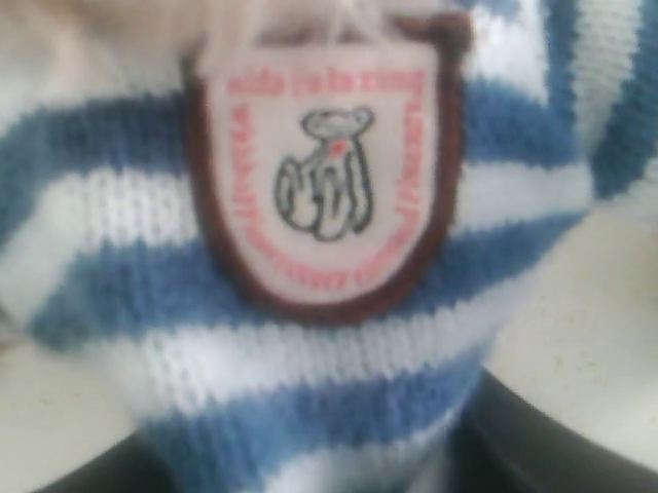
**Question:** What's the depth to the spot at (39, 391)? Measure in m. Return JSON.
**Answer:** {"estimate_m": 0.154}

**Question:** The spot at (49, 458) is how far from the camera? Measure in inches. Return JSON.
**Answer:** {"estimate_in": 6.2}

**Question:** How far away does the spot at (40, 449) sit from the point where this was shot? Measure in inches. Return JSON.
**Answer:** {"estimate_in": 6.2}

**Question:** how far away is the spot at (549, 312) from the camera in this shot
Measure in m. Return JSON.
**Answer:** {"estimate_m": 0.188}

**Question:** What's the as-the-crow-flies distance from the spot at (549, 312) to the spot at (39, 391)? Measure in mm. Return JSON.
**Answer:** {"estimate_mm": 173}

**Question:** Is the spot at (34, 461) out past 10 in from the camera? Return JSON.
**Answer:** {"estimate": false}

